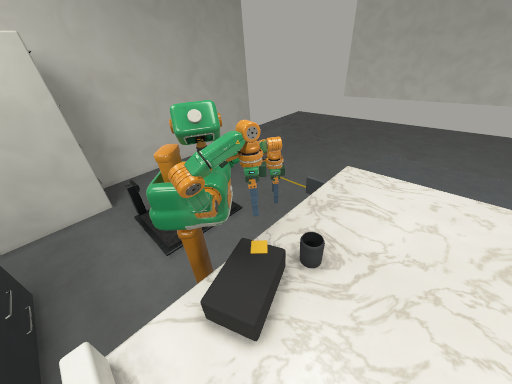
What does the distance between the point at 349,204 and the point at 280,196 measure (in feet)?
5.090

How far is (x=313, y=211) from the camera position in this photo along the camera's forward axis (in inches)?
42.29

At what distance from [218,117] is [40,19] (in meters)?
2.999

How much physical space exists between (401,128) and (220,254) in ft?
15.216

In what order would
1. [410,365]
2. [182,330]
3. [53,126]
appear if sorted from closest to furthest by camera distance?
[410,365], [182,330], [53,126]

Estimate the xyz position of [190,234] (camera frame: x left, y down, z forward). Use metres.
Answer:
(0.300, 0.194, 0.967)

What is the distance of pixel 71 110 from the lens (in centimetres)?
259.5

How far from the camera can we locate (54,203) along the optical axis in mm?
2254

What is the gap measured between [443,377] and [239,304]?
20.66 inches

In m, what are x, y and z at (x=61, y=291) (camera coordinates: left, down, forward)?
(1.580, 0.808, 1.717)

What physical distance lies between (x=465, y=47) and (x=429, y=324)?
25.817 feet

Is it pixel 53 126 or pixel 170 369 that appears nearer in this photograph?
pixel 170 369

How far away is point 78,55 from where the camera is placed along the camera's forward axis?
8.128 feet

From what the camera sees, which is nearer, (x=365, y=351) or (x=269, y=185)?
(x=365, y=351)

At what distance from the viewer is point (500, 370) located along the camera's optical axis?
516 mm

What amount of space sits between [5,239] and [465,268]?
3.479 m

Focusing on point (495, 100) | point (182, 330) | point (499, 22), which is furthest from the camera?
point (495, 100)

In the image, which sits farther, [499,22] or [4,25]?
[499,22]

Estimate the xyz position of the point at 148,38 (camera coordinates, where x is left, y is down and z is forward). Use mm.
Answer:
(1474, -2105, 2899)

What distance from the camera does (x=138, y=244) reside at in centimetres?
210.6

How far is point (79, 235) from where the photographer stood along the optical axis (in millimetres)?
2281

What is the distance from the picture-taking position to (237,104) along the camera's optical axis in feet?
14.225

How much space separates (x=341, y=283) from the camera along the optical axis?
28.93 inches
